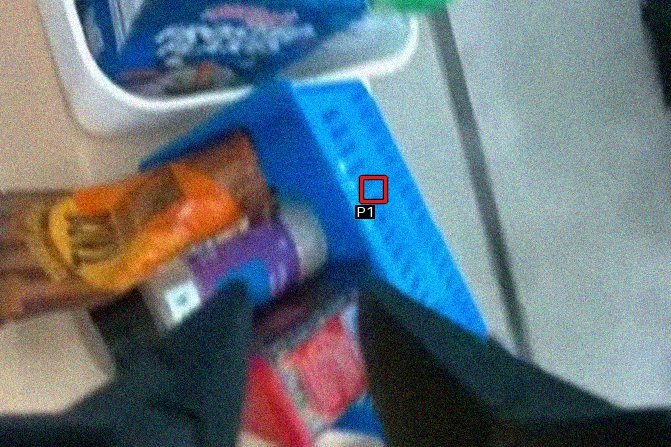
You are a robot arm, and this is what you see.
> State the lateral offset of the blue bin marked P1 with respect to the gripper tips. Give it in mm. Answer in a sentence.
The side-to-side move that centers the gripper on the blue bin marked P1 is 30 mm to the right.
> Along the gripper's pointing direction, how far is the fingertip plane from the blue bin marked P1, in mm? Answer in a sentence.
Looking down the gripper's axis, the fingertips are behind the blue bin marked P1 by 93 mm.
